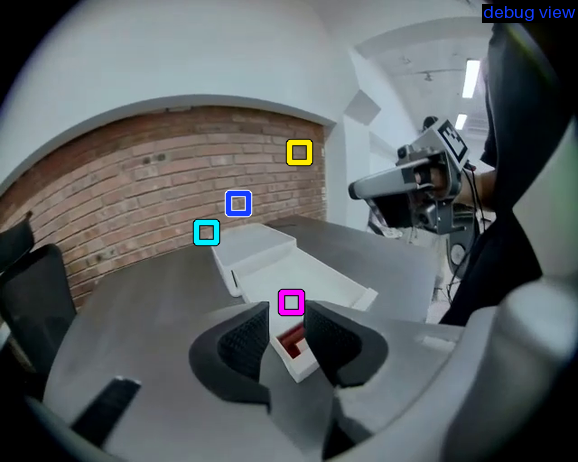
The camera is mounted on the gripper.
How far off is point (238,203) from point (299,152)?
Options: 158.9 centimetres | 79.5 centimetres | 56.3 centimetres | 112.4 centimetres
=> 56.3 centimetres
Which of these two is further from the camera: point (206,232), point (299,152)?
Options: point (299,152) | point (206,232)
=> point (299,152)
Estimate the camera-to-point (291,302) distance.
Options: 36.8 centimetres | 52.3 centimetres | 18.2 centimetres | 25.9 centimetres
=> 25.9 centimetres
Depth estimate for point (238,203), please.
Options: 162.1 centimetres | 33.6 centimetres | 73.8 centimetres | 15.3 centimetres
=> 73.8 centimetres
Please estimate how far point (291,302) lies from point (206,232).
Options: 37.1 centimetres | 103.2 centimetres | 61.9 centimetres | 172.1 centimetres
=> 61.9 centimetres
